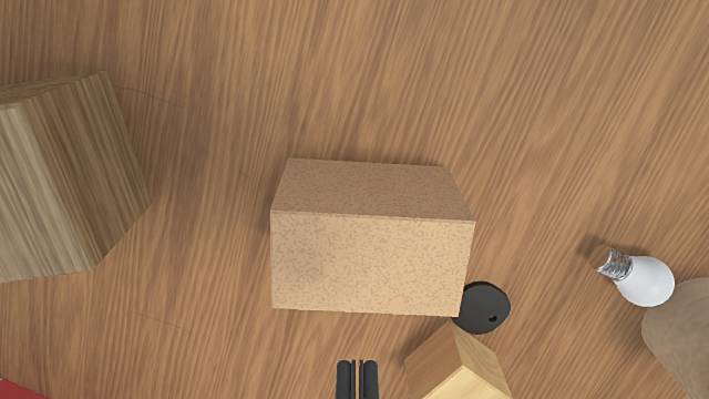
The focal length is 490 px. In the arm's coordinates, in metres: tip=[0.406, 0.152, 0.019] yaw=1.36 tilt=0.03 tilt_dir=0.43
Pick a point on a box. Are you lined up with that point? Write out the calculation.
Box: pixel (369, 238)
Going straight down, the gripper lands at: (355, 279)
Error right in the picture ≈ 0.004 m
Error up in the picture ≈ 0.015 m
Picture right, in the arm's axes = (cos(yaw), sin(yaw)) = (cos(1.36), sin(1.36)) = (0.209, 0.978)
Picture up, in the arm's axes = (-sin(yaw), cos(yaw)) = (-0.978, 0.209)
Move = error right * picture right + error up * picture up = 0.004 * (0.209, 0.978) + 0.015 * (-0.978, 0.209) = (-0.014, 0.007) m
New position = tip + move = (0.406, 0.152) + (-0.014, 0.007) = (0.392, 0.159) m
Length of the move = sqrt((-0.014)^2 + 0.007^2) = 0.016 m
Lined up (within 0.02 m)? 0.016 < 0.02, so yes
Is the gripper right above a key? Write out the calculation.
Key: pixel (482, 307)
Going straight down, the gripper lands at: (355, 279)
Error right in the picture ≈ 0.058 m
Error up in the picture ≈ -0.048 m
Picture right, in the arm's axes = (cos(yaw), sin(yaw)) = (cos(1.36), sin(1.36)) = (0.209, 0.978)
Picture up, in the arm's axes = (-sin(yaw), cos(yaw)) = (-0.978, 0.209)
Move = error right * picture right + error up * picture up = 0.058 * (0.209, 0.978) + (-0.048) * (-0.978, 0.209) = (0.059, 0.047) m
New position = tip + move = (0.406, 0.152) + (0.059, 0.047) = (0.465, 0.199) m
Length of the move = sqrt(0.059^2 + 0.047^2) = 0.075 m
Lined up (within 0.02 m)? 0.075 >= 0.02, so no
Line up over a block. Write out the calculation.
Block: pixel (454, 368)
Going straight down, the gripper lands at: (355, 279)
Error right in the picture ≈ 0.041 m
Error up in the picture ≈ -0.060 m
Picture right, in the arm's axes = (cos(yaw), sin(yaw)) = (cos(1.36), sin(1.36)) = (0.209, 0.978)
Picture up, in the arm's axes = (-sin(yaw), cos(yaw)) = (-0.978, 0.209)
Move = error right * picture right + error up * picture up = 0.041 * (0.209, 0.978) + (-0.060) * (-0.978, 0.209) = (0.067, 0.028) m
New position = tip + move = (0.406, 0.152) + (0.067, 0.028) = (0.473, 0.180) m
Length of the move = sqrt(0.067^2 + 0.028^2) = 0.073 m
Lined up before the move (within 0.02 m)? 0.073 >= 0.02, so no
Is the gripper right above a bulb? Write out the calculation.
Bulb: pixel (635, 275)
Going straight down, the gripper lands at: (355, 279)
Error right in the picture ≈ 0.116 m
Error up in the picture ≈ -0.022 m
Picture right, in the arm's axes = (cos(yaw), sin(yaw)) = (cos(1.36), sin(1.36)) = (0.209, 0.978)
Picture up, in the arm's axes = (-sin(yaw), cos(yaw)) = (-0.978, 0.209)
Move = error right * picture right + error up * picture up = 0.116 * (0.209, 0.978) + (-0.022) * (-0.978, 0.209) = (0.046, 0.109) m
New position = tip + move = (0.406, 0.152) + (0.046, 0.109) = (0.452, 0.261) m
Length of the move = sqrt(0.046^2 + 0.109^2) = 0.118 m
Lined up (within 0.02 m)? 0.118 >= 0.02, so no
